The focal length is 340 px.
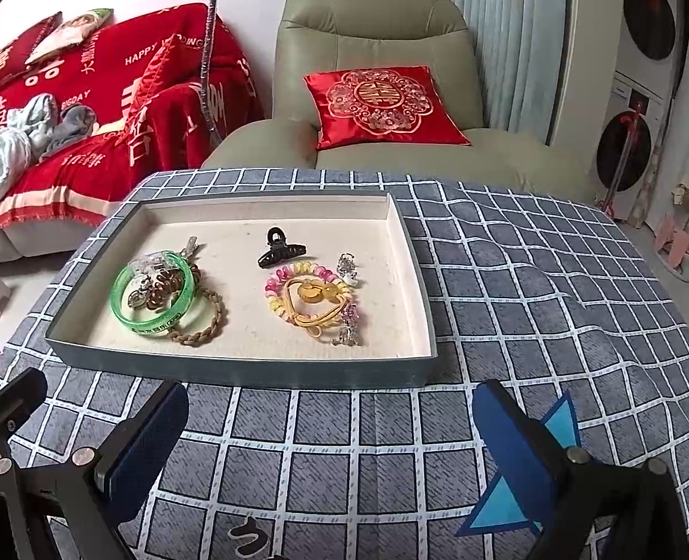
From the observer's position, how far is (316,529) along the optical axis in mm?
146

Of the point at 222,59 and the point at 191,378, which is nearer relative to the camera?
the point at 191,378

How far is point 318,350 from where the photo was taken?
9.28 inches

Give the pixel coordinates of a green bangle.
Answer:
(152, 294)

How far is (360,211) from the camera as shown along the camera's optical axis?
0.363 metres

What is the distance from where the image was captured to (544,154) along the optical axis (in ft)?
2.650

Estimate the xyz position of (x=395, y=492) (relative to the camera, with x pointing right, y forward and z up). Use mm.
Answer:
(30, 164, -120)

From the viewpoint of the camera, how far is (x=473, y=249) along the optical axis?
0.335 metres

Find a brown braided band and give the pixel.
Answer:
[207,322]

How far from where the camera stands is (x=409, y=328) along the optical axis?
25.4 centimetres

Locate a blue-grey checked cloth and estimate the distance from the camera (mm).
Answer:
(530, 297), 285 mm

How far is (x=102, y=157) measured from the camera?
2.691 feet

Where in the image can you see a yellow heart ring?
[311,294]

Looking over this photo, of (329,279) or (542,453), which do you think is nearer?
(542,453)

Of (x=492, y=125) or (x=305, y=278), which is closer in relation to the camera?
(x=305, y=278)

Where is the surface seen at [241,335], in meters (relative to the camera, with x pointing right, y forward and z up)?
(-0.076, 0.241, -0.041)

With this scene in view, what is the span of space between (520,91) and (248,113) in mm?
1106

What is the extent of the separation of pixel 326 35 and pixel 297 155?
66.4 cm

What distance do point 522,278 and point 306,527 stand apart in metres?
0.285

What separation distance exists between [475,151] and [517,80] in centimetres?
50.2

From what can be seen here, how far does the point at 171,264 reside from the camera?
264mm

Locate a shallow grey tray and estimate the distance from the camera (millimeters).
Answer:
(240, 371), 196 millimeters
